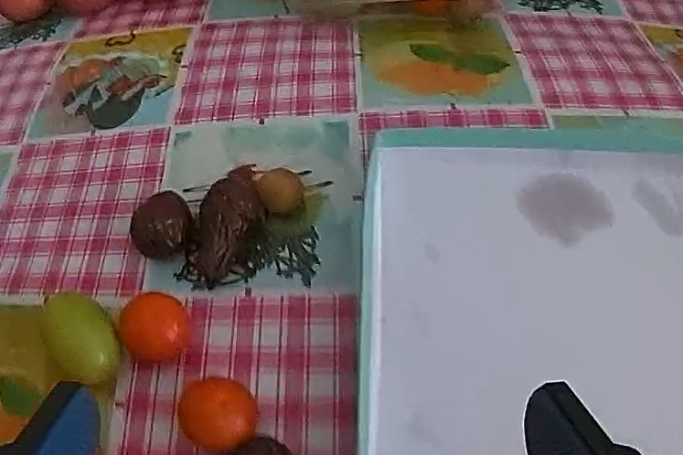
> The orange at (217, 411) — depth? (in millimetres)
237mm
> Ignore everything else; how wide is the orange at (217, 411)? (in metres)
0.036m
